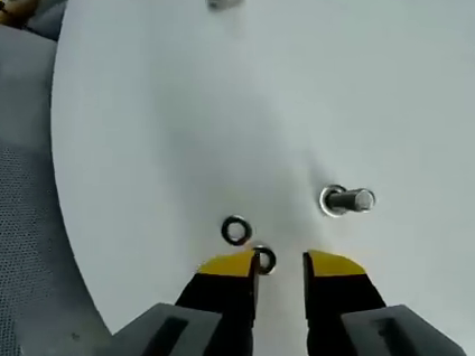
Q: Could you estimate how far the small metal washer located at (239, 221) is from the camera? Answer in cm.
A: 14.2 cm.
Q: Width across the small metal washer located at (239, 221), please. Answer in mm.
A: My estimate is 19 mm.
